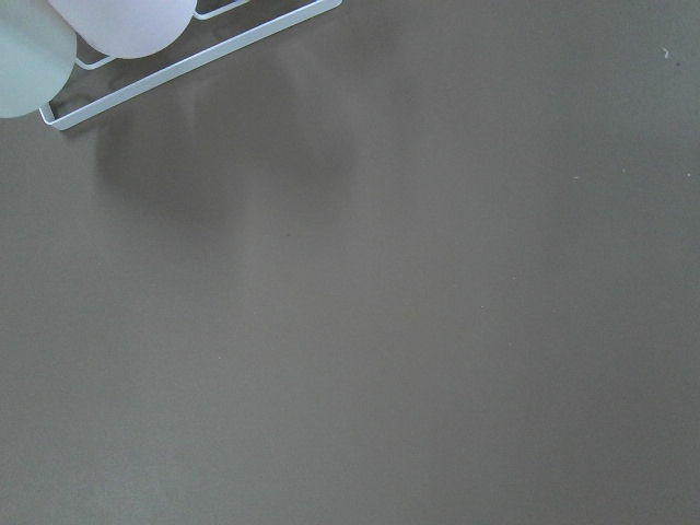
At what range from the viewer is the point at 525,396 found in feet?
1.134

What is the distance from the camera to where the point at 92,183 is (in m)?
0.371

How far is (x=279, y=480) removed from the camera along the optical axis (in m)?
0.354

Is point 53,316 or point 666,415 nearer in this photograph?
point 666,415

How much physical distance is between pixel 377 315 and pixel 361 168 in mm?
104

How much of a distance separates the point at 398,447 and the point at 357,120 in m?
0.230

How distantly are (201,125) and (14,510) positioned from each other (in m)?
0.309

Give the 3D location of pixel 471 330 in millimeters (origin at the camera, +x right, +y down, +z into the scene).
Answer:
(83, 45, 349)

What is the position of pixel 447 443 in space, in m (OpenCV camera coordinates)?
(0.066, 0.122, 0.348)

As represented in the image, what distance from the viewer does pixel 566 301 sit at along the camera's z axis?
0.346 meters

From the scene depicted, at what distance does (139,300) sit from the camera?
0.365 metres

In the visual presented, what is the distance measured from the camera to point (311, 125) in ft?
1.189

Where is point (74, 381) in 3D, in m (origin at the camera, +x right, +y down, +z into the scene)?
(-0.198, 0.083, 0.366)

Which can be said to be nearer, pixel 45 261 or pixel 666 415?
pixel 666 415

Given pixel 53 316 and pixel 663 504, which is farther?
pixel 53 316

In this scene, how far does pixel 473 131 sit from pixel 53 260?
316 mm

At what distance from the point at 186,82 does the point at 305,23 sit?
0.096 meters

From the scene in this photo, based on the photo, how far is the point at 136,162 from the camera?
37.0 cm

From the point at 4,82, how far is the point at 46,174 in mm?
122

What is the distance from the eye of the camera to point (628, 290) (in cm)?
34.4

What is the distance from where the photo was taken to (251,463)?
1.166 feet
